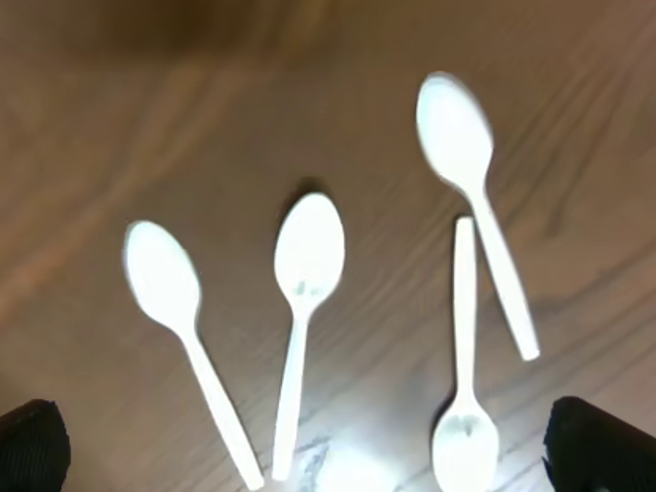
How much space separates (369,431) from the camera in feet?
0.982

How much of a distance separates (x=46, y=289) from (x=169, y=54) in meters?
0.154

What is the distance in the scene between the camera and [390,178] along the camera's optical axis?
293 mm

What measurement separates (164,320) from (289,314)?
73 mm

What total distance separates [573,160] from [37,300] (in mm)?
319

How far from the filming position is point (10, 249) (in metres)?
0.288

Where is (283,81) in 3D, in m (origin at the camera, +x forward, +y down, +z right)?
(0.289, -0.093, -0.026)

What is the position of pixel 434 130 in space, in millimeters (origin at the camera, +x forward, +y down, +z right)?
(292, -65, 59)

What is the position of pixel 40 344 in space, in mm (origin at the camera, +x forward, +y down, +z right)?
(291, 58, -170)

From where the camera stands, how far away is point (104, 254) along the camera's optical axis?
290mm

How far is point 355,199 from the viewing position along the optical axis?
29.3cm

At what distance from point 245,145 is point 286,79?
0.144 feet

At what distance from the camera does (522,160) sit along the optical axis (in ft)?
0.968

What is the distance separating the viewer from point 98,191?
0.288 meters

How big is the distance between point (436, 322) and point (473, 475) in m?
0.094

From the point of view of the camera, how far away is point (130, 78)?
286mm

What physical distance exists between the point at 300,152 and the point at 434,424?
176 mm

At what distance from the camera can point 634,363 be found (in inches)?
11.90
